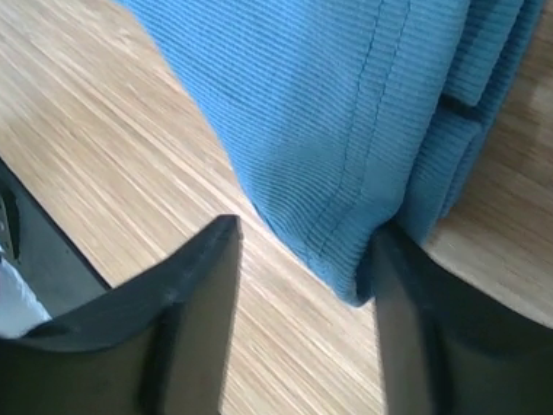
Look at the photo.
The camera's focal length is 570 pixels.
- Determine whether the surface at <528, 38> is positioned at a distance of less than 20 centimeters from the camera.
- yes
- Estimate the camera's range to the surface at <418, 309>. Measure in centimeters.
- Estimated at 8.5 centimeters.
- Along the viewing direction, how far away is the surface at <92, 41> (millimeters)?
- Estimated at 260 millimeters.
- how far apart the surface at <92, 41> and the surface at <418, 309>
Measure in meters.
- Best guess: 0.224 meters.
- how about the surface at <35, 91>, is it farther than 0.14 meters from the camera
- yes
